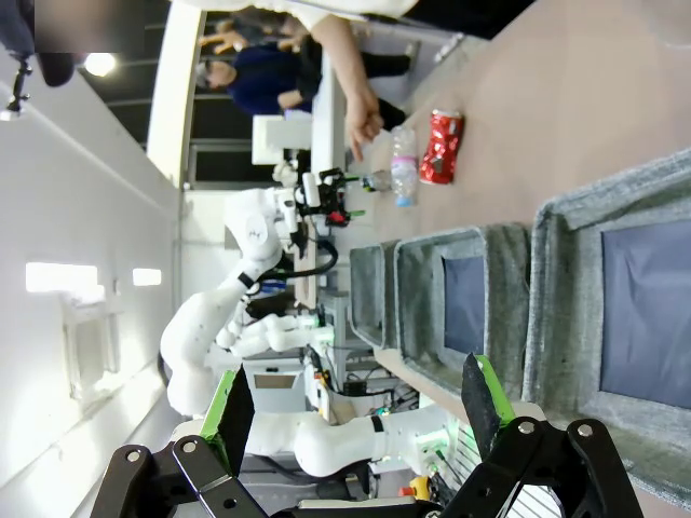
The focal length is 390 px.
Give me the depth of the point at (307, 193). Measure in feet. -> 2.9 ft
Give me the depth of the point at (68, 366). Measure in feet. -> 7.3 ft
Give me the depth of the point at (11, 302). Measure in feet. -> 5.4 ft
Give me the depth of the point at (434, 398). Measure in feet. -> 2.4 ft
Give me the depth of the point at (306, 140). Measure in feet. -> 14.5 ft
